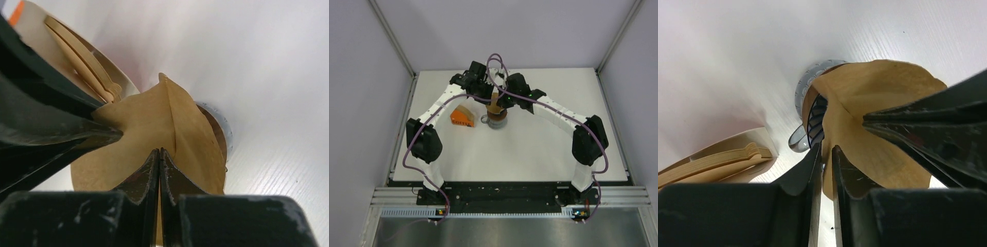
Is the spot at pixel (x=863, y=177) at less than 5 centimeters from the camera? (yes/no) -> No
Is the filter at pixel (x=874, y=103) at less than 10 centimeters from the camera? (yes/no) -> No
Is the spot at pixel (x=939, y=136) at less than 4 centimeters from the camera? (yes/no) -> No
Is the spot at pixel (x=704, y=114) at less than 37 centimeters from the camera? (yes/no) -> Yes
Is the spot at pixel (x=918, y=237) at less than 6 centimeters from the camera? (yes/no) -> Yes
Is the spot at pixel (x=694, y=57) at less than 10 centimeters from the camera? (yes/no) -> No
depth from camera for the spot at pixel (x=956, y=154)
Use cm. -> 7.4 centimeters, roughly.
